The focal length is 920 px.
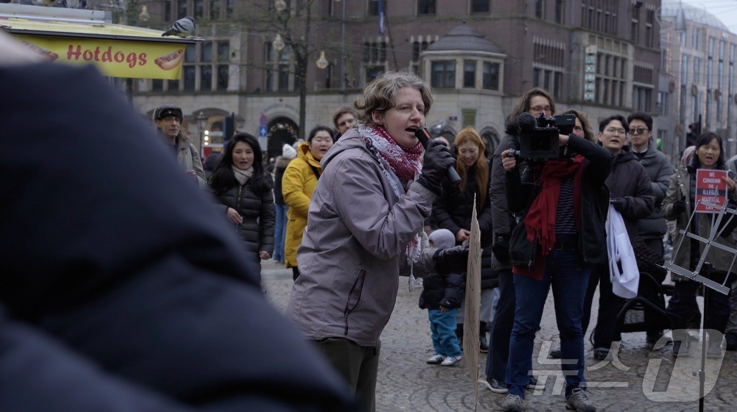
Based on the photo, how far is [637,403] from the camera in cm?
607

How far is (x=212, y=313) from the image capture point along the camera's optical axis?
26.6 inches

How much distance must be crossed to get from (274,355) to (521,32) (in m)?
46.6

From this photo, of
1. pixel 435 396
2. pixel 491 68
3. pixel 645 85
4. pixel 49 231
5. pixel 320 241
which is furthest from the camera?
pixel 645 85

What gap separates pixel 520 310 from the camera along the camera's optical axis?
5.58 m

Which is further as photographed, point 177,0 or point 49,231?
point 177,0

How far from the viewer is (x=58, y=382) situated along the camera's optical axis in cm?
59

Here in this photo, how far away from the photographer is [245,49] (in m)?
47.6

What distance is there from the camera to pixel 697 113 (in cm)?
7094

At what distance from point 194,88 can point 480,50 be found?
1556cm

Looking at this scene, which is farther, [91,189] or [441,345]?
[441,345]

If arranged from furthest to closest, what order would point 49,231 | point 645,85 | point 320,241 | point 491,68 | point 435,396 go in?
point 645,85 > point 491,68 > point 435,396 > point 320,241 > point 49,231

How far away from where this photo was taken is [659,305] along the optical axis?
315 inches

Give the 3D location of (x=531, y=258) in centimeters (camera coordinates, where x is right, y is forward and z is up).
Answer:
(95, 536, -31)

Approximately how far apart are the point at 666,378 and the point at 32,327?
680 cm

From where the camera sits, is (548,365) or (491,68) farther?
(491,68)

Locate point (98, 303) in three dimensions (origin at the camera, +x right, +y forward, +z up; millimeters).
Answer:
(-194, 661, -70)

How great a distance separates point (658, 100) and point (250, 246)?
57.2m

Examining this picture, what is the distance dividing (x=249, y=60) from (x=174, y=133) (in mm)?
40828

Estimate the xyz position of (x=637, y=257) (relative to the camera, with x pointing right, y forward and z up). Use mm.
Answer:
(2323, 7934, -444)

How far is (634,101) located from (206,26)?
1024 inches

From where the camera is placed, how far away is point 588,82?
49469 mm

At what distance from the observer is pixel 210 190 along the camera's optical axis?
7523mm
